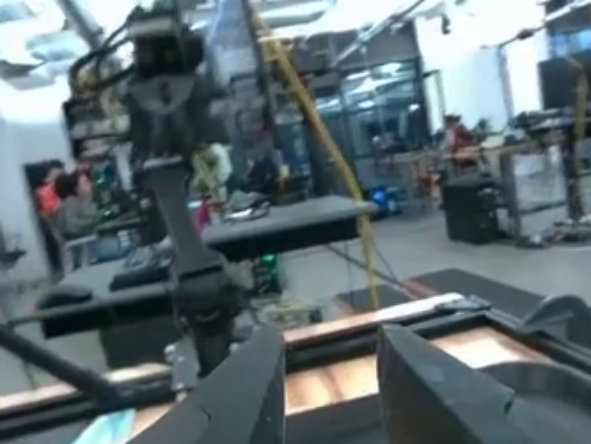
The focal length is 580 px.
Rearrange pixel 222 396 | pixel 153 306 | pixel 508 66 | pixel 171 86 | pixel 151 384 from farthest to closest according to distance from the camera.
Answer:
pixel 508 66
pixel 153 306
pixel 151 384
pixel 171 86
pixel 222 396

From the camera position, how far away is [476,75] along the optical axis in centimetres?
526.3

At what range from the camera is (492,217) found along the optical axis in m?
4.698

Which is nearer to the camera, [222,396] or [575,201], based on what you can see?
[222,396]

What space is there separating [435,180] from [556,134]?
50.26 inches

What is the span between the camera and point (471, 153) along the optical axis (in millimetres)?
4980

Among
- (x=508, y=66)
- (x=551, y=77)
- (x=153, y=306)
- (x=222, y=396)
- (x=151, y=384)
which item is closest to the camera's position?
(x=222, y=396)

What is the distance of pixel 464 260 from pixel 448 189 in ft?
2.694

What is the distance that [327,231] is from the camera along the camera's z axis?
3.917ft

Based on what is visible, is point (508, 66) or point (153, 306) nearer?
point (153, 306)

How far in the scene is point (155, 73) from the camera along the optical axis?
1.723 ft

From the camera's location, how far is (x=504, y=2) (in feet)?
16.854

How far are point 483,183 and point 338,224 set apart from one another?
3.763 m

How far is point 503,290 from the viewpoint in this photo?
347.8 centimetres

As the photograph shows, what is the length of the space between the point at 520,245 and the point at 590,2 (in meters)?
2.226

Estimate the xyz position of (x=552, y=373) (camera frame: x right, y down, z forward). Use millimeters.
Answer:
(259, 153, 573)

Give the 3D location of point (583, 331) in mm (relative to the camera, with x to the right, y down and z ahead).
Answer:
(351, 134, 699)

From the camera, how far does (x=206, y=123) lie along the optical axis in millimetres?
522

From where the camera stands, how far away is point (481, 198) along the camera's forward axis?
4662 millimetres

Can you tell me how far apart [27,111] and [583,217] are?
15.515 feet

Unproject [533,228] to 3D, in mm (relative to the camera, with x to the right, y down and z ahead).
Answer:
(1842, 52, 4475)

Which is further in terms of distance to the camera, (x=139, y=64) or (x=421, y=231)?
(x=421, y=231)

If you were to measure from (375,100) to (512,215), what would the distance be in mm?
1707
